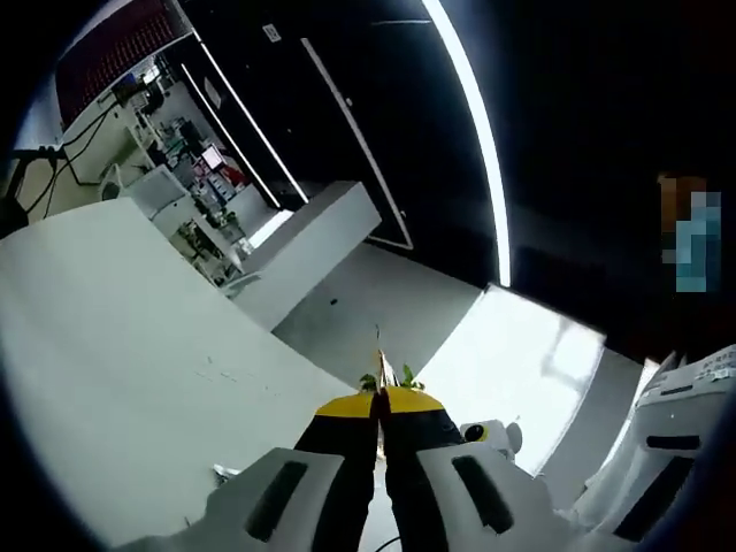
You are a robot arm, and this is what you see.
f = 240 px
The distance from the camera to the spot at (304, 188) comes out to 16 feet.
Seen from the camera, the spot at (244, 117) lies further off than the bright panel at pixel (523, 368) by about 6 feet.
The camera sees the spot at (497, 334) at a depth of 8 feet.
